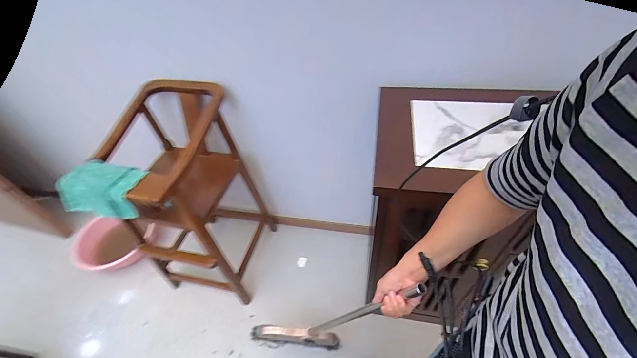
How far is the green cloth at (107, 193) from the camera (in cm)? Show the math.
Edge pixels: (54, 188), (148, 172)
Real size ≈ 28.0 cm
Apparent size = sqrt((148 - 54)^2 + (188 - 172)^2) = 95 px
Focal length ≈ 280 px
Distance = focal length * real size / apparent size = 280 * 28.0 / 95 = 82.5 cm
